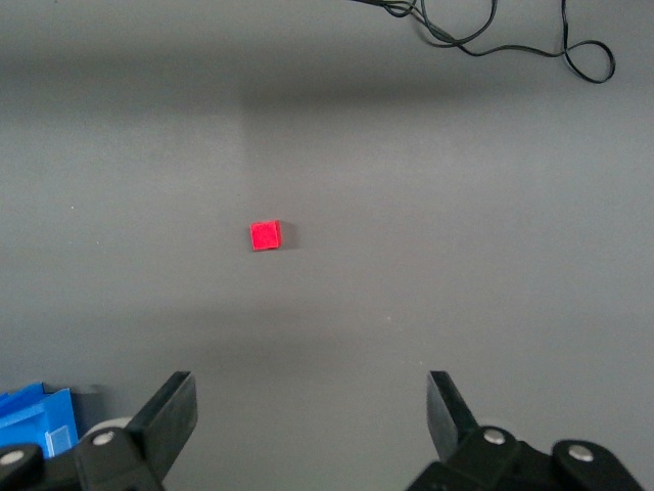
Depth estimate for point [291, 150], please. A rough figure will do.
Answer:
23 inches
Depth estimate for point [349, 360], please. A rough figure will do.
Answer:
24 inches
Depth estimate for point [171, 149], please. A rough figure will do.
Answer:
23 inches
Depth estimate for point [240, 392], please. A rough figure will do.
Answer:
24 inches
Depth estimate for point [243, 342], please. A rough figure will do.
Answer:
24 inches
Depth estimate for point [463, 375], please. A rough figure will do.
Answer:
24 inches
